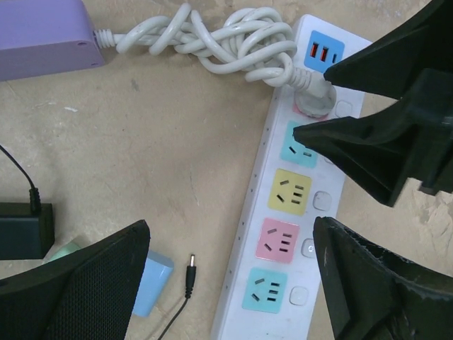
<question>Let's figure out how wide the socket is. (Unit: cm)</question>
<answer>Roughly 3.4 cm</answer>
<question>How far is the black adapter from me, looking through this camera? (Unit: cm)</question>
<answer>Roughly 20.0 cm</answer>
<question>Say which is nearer to the lens: the socket or the purple box.</question>
<answer>The purple box</answer>
